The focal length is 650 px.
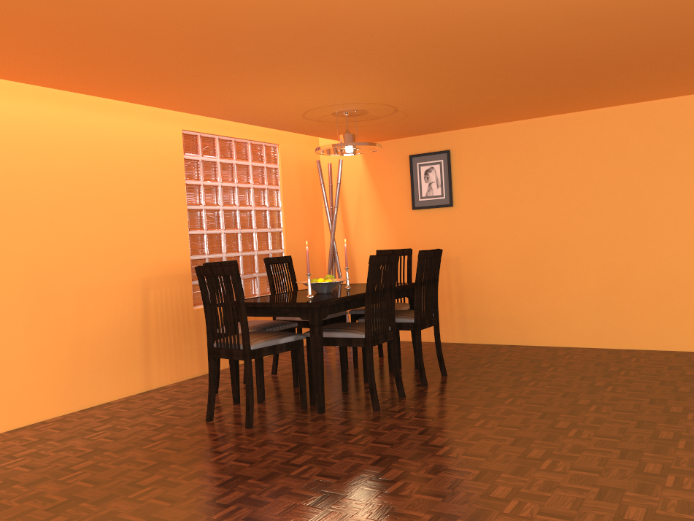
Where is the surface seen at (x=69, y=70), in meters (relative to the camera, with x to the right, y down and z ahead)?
(-1.24, -0.85, 2.88)

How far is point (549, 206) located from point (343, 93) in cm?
199

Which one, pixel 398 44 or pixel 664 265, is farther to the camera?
pixel 664 265

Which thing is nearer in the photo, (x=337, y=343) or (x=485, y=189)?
(x=337, y=343)

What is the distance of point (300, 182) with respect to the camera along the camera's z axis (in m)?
5.61

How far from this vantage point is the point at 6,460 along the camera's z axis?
2877 mm

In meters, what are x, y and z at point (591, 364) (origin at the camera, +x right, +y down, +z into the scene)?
(1.57, 0.67, 4.15)

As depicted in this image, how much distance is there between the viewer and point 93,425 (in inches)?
133

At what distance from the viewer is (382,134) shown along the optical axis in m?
5.17

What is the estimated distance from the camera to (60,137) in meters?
3.67

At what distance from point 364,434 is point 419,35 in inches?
69.2

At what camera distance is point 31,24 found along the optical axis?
7.52 ft

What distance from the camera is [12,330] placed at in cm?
340

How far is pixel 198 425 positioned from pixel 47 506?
1008 millimetres

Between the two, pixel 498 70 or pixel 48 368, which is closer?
pixel 498 70

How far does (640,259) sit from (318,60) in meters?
2.81

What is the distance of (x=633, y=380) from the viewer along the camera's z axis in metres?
3.66

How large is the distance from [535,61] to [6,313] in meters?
2.99

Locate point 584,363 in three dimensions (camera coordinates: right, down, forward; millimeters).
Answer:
(1544, 665, 4203)

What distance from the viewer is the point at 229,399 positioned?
3774mm

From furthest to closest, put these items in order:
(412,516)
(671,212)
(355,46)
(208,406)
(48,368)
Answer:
(671,212)
(48,368)
(208,406)
(355,46)
(412,516)

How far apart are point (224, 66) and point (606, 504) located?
7.71 ft

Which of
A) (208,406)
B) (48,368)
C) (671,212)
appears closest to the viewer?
(208,406)
